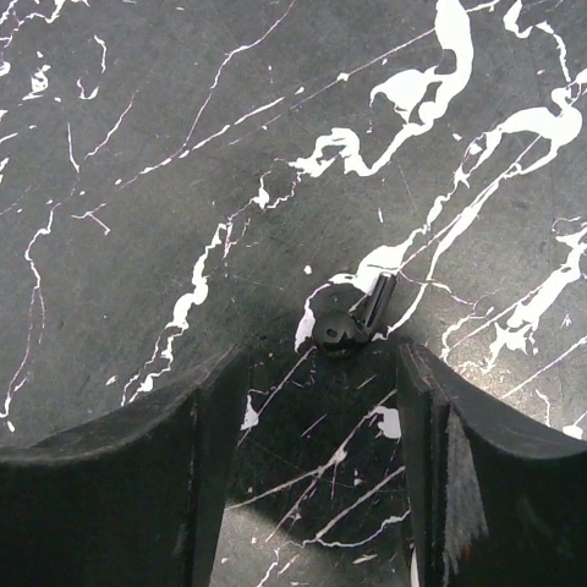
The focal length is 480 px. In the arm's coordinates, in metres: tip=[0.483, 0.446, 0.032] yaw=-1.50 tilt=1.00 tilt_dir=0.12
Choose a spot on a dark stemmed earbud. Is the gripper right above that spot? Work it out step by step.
Dark stemmed earbud: pixel (340, 333)
Spot straight below the gripper: (323, 352)
Error right in the image: about 0.005 m
Error up in the image: about 0.006 m
Image right, in the arm's axes = (cos(yaw), sin(yaw)) = (cos(-1.50), sin(-1.50)) = (0.071, -0.997)
Image up, in the arm's axes = (-sin(yaw), cos(yaw)) = (0.997, 0.071)
Move = error right * image right + error up * image up = 0.005 * (0.071, -0.997) + 0.006 * (0.997, 0.071) = (0.006, -0.005) m
Target = tip + move = (0.483, 0.446) + (0.006, -0.005) = (0.489, 0.441) m
Distance to move = sqrt(0.006^2 + (-0.005)^2) = 0.008 m
Lined up (within 0.02 m)? 0.008 < 0.02, so yes
